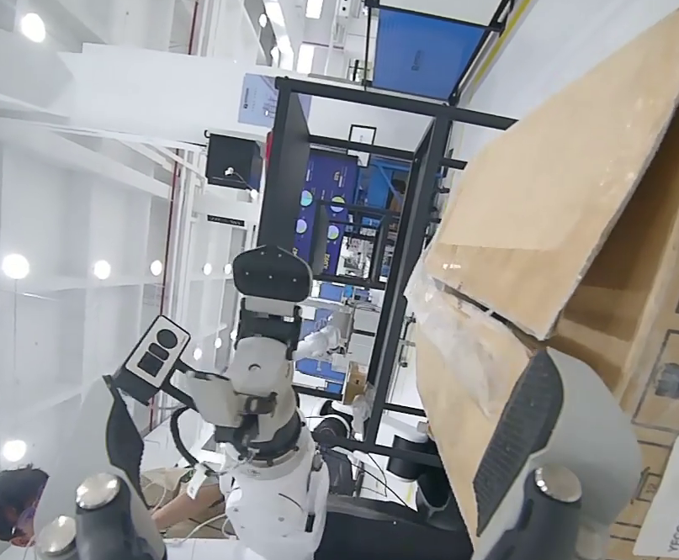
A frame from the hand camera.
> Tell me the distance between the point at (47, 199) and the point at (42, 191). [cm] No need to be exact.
10 centimetres.
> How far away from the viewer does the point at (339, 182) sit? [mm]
3310 millimetres.
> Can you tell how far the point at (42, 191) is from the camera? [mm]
4106 millimetres.
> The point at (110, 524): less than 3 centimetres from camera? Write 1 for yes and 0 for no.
0
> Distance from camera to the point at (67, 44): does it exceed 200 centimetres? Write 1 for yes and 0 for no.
1
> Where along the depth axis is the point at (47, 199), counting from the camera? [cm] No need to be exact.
416 centimetres.
